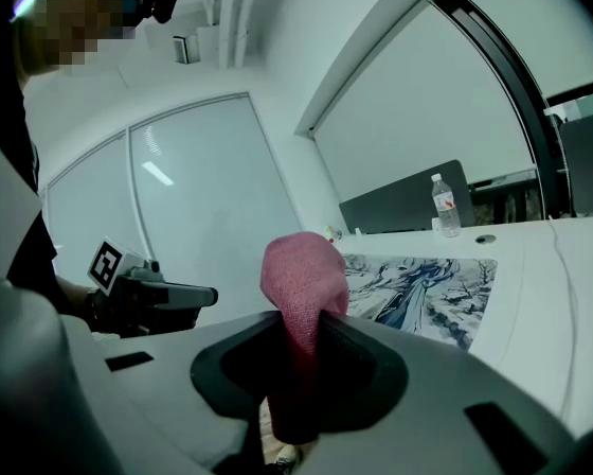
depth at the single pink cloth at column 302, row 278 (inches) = 4.3
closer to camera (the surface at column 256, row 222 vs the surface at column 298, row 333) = surface at column 298, row 333
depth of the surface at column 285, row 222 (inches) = 51.6
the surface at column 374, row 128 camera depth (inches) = 30.6
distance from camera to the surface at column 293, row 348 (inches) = 3.9
